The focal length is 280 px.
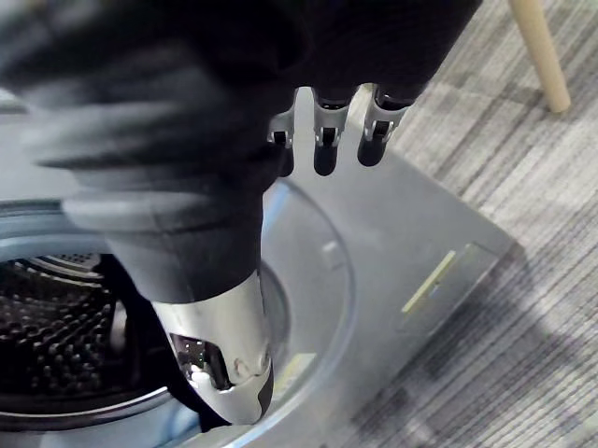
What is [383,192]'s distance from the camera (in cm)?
25.2

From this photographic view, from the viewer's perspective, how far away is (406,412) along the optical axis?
1.547 feet

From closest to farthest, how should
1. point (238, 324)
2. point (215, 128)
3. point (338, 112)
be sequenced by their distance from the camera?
point (215, 128)
point (238, 324)
point (338, 112)

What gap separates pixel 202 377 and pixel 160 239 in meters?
0.051

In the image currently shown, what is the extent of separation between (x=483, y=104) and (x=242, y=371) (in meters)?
0.595

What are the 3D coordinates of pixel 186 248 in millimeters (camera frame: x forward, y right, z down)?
(65, -24, 3)

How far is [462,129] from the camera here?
0.508 m

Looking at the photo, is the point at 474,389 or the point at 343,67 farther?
the point at 474,389

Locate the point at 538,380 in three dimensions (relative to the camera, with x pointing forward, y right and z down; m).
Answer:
(0.358, 0.318, 0.188)

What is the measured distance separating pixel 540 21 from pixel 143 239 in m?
0.473

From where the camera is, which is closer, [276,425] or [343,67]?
[343,67]

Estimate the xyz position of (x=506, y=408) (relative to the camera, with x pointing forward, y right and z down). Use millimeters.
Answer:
(375, 290, 234)

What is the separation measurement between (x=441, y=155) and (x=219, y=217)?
0.569 meters

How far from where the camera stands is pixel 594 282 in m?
0.338

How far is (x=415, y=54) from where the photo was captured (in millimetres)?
65

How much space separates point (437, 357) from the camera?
1.494 ft

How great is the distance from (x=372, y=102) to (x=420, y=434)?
0.523m

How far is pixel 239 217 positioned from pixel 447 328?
493mm

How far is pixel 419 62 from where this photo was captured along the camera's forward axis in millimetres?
68

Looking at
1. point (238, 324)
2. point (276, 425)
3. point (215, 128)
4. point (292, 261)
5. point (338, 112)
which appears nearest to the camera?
point (215, 128)

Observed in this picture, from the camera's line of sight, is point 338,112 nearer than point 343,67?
No

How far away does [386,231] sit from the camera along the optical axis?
0.276m

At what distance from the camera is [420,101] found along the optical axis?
0.593m
